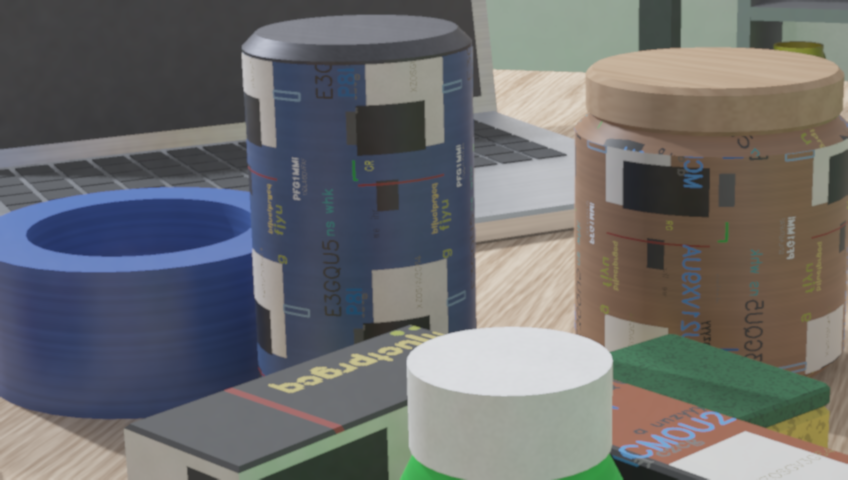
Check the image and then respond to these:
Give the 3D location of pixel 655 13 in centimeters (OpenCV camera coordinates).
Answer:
(41.4, -40.5, 301.0)

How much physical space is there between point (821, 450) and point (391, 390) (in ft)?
0.260

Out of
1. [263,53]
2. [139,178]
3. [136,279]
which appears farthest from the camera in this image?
[139,178]

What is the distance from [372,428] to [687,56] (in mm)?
307

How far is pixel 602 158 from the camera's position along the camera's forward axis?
0.529m

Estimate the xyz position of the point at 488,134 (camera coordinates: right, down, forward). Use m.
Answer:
(0.033, -0.054, 0.867)

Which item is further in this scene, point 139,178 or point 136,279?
point 139,178

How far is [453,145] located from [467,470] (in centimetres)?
24.3

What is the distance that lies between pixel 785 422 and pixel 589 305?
10.2 centimetres

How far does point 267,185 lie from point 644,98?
0.122m

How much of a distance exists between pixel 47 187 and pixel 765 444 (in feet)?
1.727

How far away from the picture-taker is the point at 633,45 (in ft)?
12.424

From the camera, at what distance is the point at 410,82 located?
1.502 feet

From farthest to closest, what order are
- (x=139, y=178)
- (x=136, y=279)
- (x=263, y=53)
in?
(x=139, y=178)
(x=136, y=279)
(x=263, y=53)

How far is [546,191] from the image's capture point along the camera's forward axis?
0.750m

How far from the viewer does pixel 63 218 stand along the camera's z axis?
1.931 feet

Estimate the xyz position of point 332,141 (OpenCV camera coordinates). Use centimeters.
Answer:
(-2.5, -2.7, 45.9)

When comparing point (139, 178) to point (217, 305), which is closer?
point (217, 305)

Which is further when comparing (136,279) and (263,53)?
(136,279)

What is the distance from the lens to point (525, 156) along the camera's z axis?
815 mm

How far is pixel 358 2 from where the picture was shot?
897 millimetres

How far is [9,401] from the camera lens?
54.3 centimetres

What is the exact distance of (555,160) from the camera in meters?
0.810
